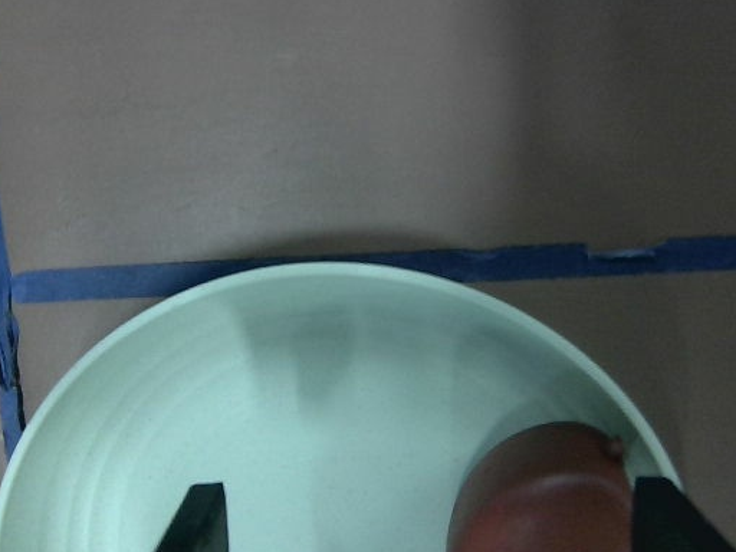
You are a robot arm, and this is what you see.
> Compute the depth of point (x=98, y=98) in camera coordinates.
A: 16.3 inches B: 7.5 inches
B
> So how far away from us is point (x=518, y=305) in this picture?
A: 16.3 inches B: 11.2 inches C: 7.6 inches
C
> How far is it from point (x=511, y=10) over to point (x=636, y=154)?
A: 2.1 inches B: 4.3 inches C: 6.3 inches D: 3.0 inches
A
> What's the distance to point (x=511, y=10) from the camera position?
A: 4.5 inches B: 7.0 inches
B
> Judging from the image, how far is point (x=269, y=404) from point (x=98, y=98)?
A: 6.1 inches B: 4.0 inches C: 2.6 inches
B
